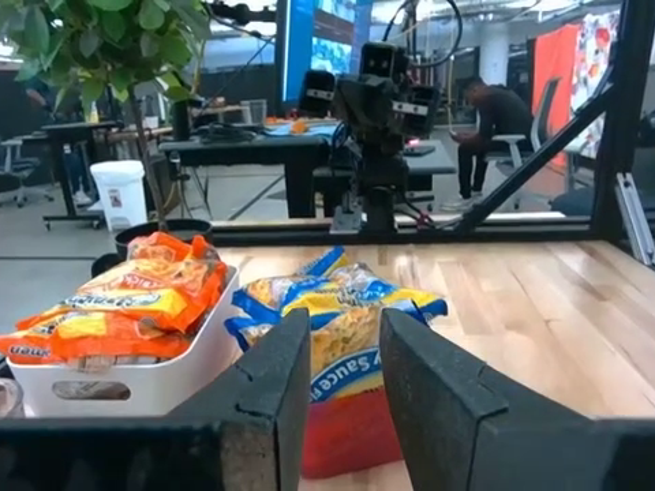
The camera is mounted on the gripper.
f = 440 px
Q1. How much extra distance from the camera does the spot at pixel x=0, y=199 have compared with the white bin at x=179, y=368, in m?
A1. 4.93 meters.

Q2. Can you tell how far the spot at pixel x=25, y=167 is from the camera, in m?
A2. 5.31 meters.

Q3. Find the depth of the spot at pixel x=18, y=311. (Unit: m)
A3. 2.69 meters.

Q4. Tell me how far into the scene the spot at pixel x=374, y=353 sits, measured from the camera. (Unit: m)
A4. 0.27 meters.

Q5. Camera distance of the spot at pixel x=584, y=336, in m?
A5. 0.46 meters.

